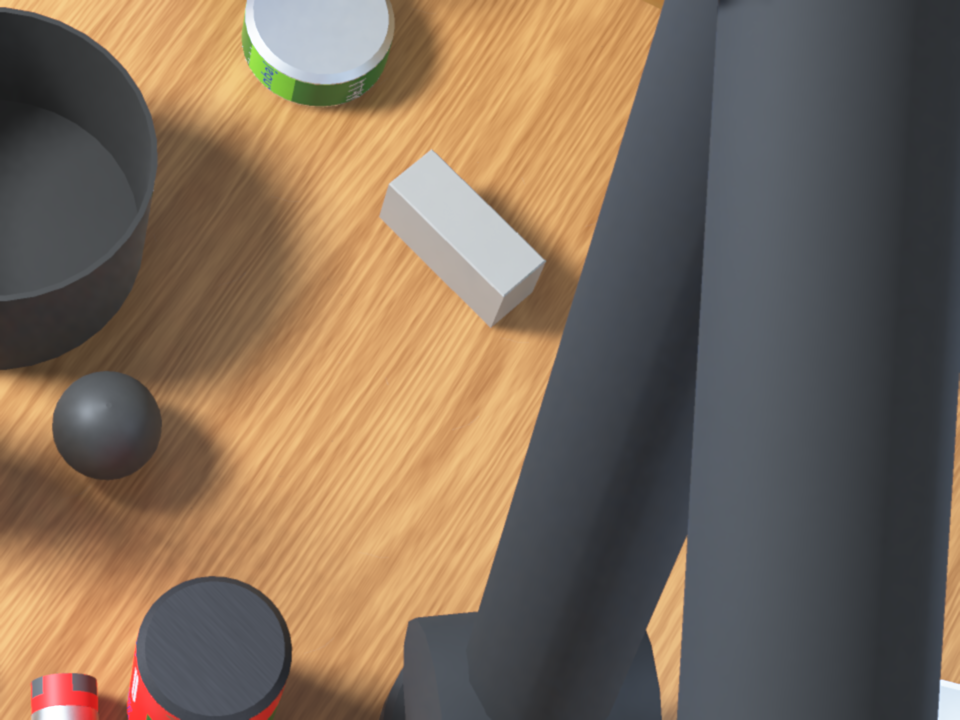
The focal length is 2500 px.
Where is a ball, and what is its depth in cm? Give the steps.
Location: (106, 425)
Endpoints: (52, 425), (161, 425)
Size in the image = 161 − 52 = 109 px
Real size ≈ 5.6 cm
Depth = focal length × real size / size in the image = 2500 × 5.6 / 109 = 128.4 cm
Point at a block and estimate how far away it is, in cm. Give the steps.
Location: (461, 238)
Endpoints: (399, 175), (523, 299)
Size in the image = √((523 − 399)² + (299 − 175)²) = 175 px
Real size ≈ 9.7 cm
Depth = focal length × real size / size in the image = 2500 × 9.7 / 175 = 138.6 cm
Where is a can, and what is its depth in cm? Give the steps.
Location: (210, 654)
Endpoints: (135, 648), (291, 648)
Size in the image = 291 − 135 = 156 px
Real size ≈ 7.3 cm
Depth = focal length × real size / size in the image = 2500 × 7.3 / 156 = 117.0 cm
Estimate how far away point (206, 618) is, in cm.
118.6
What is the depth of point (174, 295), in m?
1.37
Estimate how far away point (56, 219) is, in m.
1.37
